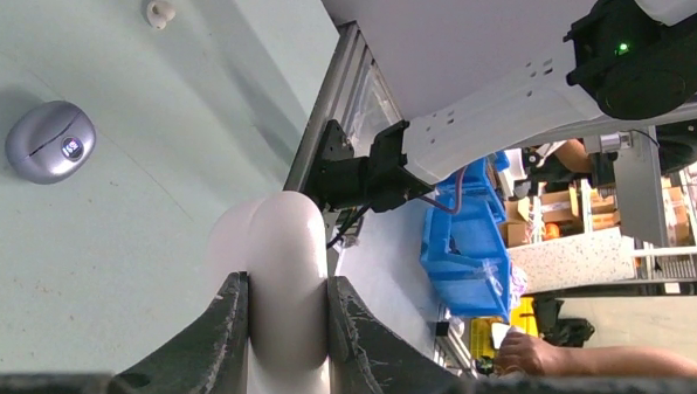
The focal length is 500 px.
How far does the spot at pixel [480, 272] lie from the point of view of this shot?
Approximately 92 cm.
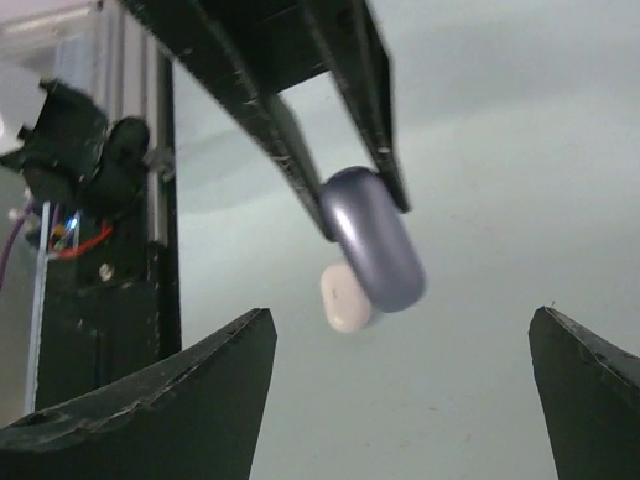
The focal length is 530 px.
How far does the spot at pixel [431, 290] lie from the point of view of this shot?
Approximately 48 cm.
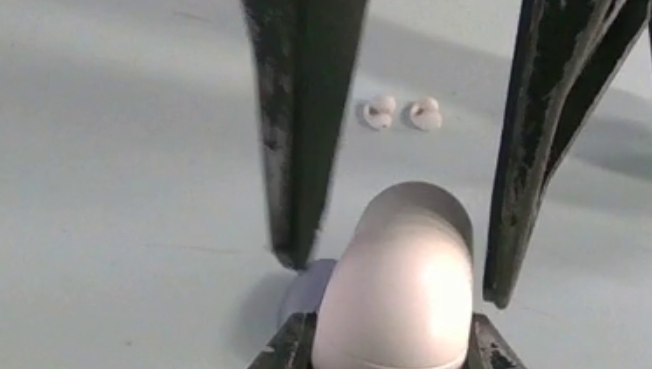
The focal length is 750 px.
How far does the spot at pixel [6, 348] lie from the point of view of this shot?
Approximately 40 cm.
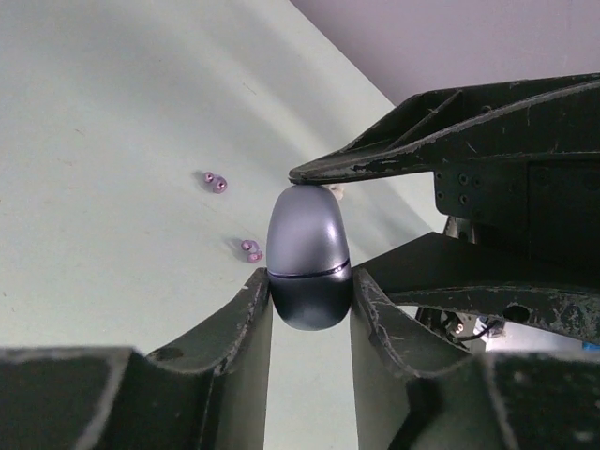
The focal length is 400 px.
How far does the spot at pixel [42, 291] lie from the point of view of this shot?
Approximately 36 cm.
